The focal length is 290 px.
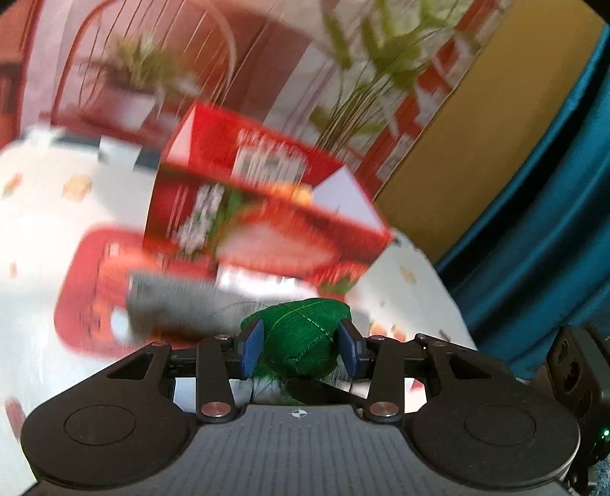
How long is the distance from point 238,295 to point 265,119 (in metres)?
0.468

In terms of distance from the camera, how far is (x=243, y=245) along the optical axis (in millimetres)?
318

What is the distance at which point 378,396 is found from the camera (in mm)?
65

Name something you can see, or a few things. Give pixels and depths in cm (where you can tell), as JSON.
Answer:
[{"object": "worktop", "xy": [41, 248]}, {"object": "red strawberry box", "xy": [263, 213], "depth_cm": 29.3}]

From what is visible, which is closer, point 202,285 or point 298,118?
point 202,285

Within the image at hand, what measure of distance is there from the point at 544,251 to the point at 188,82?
0.865m

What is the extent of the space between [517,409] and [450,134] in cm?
78.9

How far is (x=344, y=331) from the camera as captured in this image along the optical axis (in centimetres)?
12.4

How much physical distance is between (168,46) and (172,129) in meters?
0.195

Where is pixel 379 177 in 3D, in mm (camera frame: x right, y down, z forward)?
(222, -218, 747)

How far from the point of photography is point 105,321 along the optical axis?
0.214 meters

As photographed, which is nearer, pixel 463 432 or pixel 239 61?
pixel 463 432

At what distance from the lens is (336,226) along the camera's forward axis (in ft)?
1.058

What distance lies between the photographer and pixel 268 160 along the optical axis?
0.472 meters

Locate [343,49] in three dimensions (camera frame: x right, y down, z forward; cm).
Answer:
(9.3, -44.3, 48.7)

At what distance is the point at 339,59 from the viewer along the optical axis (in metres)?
0.504

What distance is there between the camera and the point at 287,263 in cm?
35.0

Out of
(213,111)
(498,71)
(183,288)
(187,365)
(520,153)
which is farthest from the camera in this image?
(520,153)
